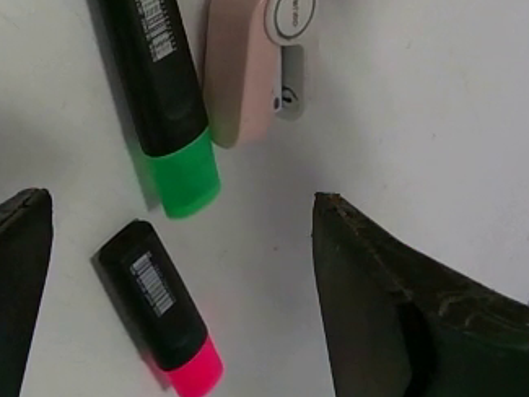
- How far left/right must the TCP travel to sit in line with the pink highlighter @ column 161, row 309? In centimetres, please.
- Left: 1.1 cm
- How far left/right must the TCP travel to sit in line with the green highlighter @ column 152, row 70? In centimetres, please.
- Left: 1.1 cm
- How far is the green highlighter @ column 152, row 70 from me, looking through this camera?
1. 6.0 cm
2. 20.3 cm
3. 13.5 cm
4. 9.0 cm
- 2. 20.3 cm
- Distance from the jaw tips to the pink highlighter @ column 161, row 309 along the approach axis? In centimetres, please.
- 2.4 cm
